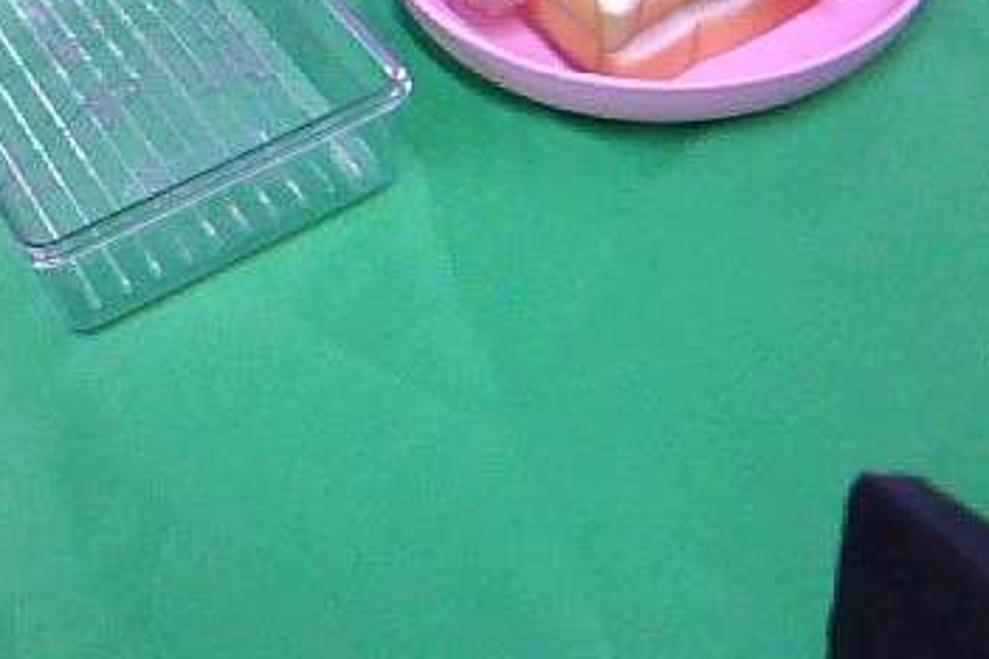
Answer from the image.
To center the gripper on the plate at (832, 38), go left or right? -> The plate at (832, 38)? right.
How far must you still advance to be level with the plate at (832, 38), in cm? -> Looks like 39.0 cm.
